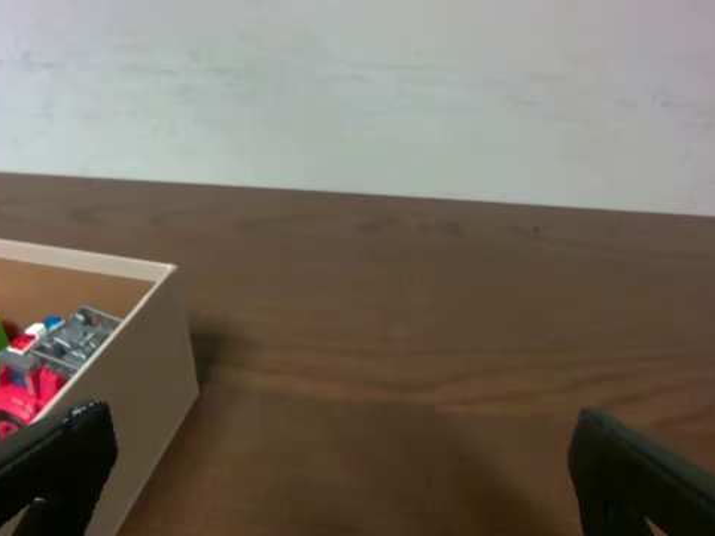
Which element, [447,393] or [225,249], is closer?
[447,393]

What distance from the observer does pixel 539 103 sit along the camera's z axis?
21.21 inches

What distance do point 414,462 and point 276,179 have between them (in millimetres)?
409

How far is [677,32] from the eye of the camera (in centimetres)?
49.9

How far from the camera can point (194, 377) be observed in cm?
31.0

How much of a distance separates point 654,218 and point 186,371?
22.34 inches

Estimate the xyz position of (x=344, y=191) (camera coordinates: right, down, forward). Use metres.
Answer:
(-0.016, -0.096, 0.603)

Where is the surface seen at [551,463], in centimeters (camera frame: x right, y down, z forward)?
(11.6, 11.7, 29.3)

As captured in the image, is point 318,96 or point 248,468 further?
point 318,96

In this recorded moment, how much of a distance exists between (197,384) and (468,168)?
0.403 meters

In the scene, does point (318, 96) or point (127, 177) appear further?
point (127, 177)

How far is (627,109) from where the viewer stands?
0.541 metres

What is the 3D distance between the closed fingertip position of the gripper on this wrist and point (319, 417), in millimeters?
226

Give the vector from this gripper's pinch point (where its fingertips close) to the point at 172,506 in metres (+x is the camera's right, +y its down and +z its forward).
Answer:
(-0.095, 0.093, 0.158)

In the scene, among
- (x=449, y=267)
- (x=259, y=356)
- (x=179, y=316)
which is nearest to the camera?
(x=179, y=316)

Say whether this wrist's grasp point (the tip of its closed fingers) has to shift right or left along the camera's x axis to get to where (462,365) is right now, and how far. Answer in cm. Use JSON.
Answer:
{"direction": "right", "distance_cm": 8.2}

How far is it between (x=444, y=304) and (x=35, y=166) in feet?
1.857

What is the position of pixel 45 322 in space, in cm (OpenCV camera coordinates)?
(-17.7, 3.1, 26.4)

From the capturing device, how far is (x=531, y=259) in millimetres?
497

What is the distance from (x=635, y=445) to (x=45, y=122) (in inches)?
27.64

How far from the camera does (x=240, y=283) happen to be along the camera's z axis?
1.411 ft

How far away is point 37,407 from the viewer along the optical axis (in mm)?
247

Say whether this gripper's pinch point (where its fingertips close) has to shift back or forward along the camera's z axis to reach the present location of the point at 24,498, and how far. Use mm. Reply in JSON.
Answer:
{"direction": "back", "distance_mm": 26}

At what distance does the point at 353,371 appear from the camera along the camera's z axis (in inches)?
13.73

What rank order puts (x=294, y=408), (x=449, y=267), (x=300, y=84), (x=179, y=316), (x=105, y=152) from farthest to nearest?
(x=105, y=152), (x=300, y=84), (x=449, y=267), (x=294, y=408), (x=179, y=316)

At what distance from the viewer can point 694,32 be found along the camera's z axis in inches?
19.64

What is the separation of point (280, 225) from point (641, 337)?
1.163 ft
